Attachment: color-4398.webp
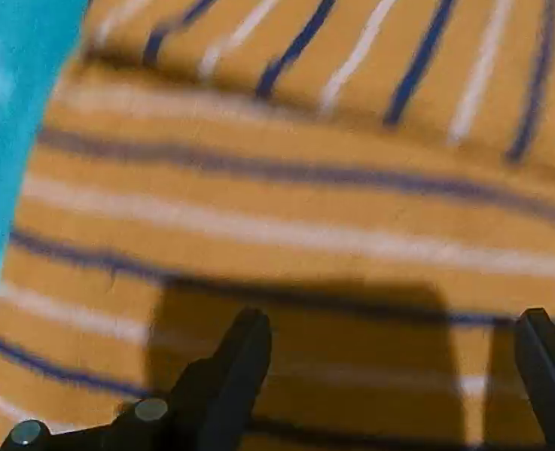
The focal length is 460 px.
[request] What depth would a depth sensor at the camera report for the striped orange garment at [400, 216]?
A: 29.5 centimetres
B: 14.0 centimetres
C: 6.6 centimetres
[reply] B: 14.0 centimetres
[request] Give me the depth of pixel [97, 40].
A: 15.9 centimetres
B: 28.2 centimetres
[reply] A: 15.9 centimetres
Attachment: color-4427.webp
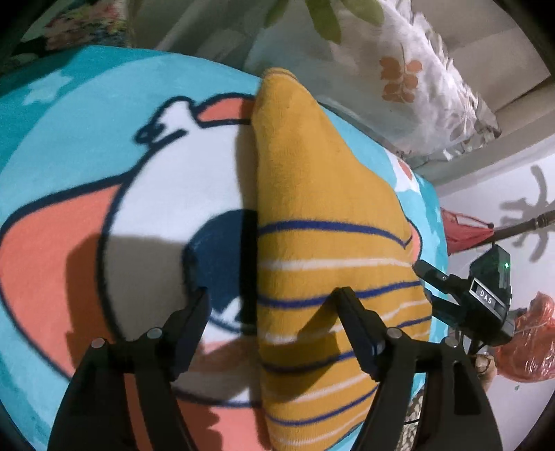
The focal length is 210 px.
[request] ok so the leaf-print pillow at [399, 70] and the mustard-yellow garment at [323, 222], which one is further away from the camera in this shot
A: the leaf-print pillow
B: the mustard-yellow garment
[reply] A: the leaf-print pillow
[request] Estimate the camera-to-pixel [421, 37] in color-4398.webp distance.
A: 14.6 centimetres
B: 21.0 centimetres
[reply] A: 14.6 centimetres
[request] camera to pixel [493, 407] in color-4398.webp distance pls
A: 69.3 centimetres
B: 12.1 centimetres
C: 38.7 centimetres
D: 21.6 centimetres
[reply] B: 12.1 centimetres
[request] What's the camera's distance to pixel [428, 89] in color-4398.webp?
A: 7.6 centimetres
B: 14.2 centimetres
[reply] B: 14.2 centimetres
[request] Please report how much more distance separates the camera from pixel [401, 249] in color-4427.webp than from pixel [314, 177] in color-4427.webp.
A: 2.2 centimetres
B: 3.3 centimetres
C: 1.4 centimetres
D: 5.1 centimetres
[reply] D: 5.1 centimetres
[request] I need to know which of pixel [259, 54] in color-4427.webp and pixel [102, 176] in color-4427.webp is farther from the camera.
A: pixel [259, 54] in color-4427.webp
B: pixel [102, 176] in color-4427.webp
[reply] A: pixel [259, 54] in color-4427.webp
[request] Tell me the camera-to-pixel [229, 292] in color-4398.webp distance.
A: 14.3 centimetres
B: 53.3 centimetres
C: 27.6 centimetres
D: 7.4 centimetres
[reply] A: 14.3 centimetres
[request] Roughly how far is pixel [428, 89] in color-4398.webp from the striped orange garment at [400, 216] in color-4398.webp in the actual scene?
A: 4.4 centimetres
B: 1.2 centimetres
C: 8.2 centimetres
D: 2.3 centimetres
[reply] A: 4.4 centimetres
